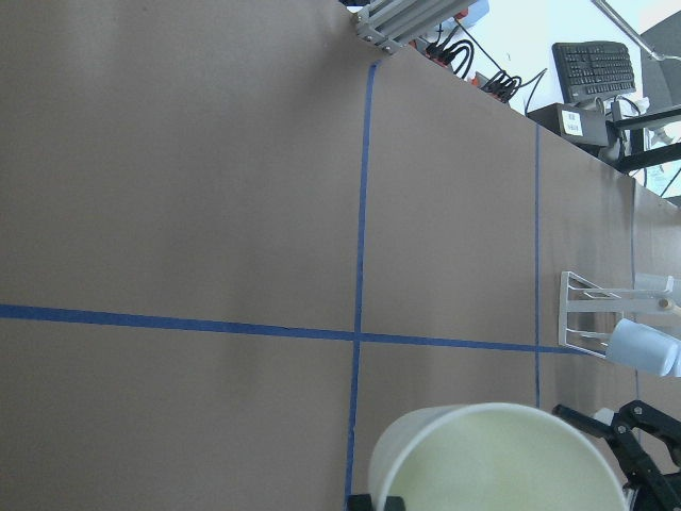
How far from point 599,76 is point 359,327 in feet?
3.613

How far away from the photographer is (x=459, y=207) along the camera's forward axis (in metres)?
0.721

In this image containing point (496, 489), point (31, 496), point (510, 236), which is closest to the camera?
point (496, 489)

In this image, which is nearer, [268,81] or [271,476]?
[271,476]

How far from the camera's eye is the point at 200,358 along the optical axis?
17.94 inches

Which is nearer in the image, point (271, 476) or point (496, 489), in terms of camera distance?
point (496, 489)

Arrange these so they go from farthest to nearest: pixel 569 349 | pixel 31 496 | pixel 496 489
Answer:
pixel 569 349 → pixel 31 496 → pixel 496 489

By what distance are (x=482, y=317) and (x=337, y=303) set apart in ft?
0.896

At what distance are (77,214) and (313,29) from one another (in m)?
0.344

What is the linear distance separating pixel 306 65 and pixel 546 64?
0.803m

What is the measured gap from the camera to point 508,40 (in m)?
1.046

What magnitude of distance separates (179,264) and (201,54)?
0.686 ft

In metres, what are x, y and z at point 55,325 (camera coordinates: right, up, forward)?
(-0.223, -0.052, 0.386)

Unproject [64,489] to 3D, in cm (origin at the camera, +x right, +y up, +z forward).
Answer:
(-21.3, -17.7, 37.8)

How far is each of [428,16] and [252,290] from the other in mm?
372

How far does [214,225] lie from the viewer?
1.568 feet

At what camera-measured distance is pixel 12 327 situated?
1.206 ft

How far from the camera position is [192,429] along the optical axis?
444mm

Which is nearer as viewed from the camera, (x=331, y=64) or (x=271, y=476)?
(x=271, y=476)

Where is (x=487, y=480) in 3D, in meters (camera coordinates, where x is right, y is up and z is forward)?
(0.075, -0.114, 0.254)

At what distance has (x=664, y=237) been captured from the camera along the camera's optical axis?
1.234 meters

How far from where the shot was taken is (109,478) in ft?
1.307

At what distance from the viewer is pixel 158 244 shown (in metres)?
0.442
